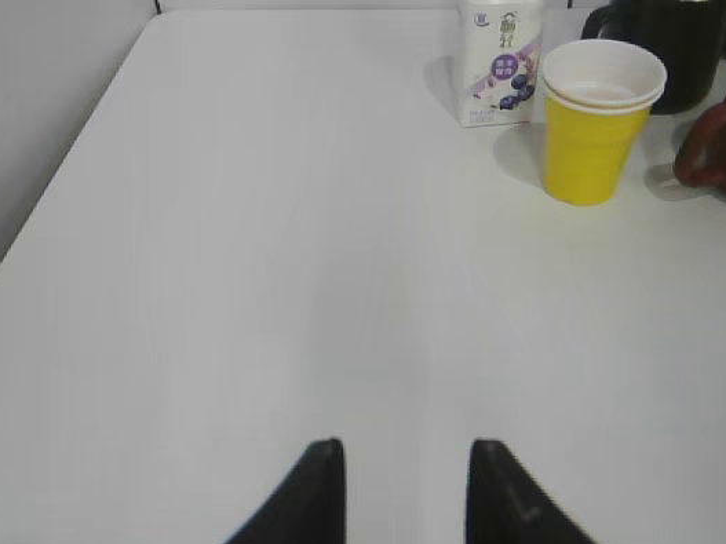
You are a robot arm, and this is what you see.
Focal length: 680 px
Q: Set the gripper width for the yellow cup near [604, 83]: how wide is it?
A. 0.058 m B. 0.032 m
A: A.
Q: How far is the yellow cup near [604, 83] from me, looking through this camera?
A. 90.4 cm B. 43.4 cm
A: B.
